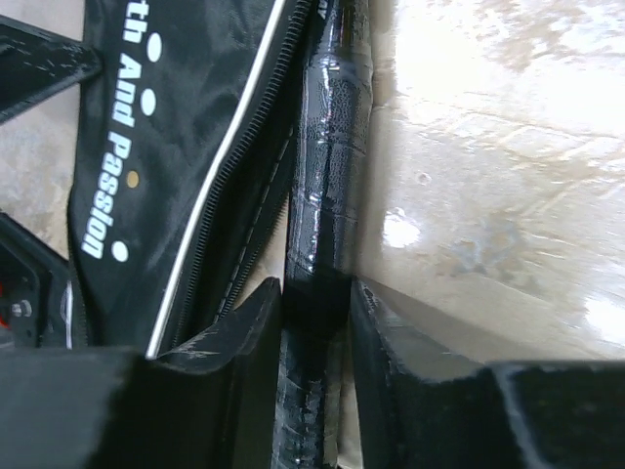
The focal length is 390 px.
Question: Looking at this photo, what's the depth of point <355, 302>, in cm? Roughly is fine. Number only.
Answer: 13

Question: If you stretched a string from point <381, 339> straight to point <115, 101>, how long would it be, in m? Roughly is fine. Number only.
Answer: 0.18

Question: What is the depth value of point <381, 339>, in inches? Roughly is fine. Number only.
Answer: 3

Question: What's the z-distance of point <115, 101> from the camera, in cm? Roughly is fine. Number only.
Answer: 19

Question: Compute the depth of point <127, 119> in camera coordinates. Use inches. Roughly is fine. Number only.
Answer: 7

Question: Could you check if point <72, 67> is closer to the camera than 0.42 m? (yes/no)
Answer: yes

